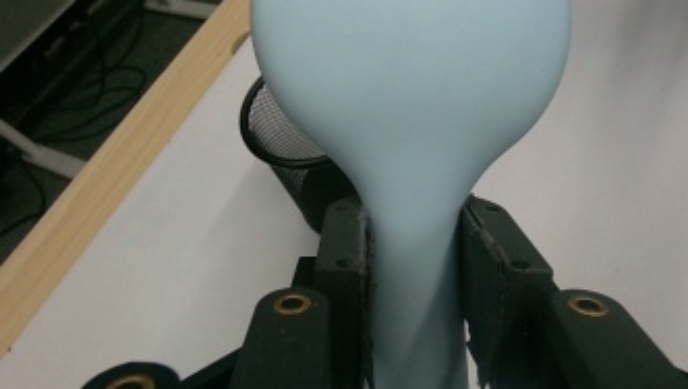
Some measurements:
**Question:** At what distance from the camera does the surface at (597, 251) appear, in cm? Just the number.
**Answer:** 26.9

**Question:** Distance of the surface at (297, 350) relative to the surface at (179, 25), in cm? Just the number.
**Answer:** 190.8

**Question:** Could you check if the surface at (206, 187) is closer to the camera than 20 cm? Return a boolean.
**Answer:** false

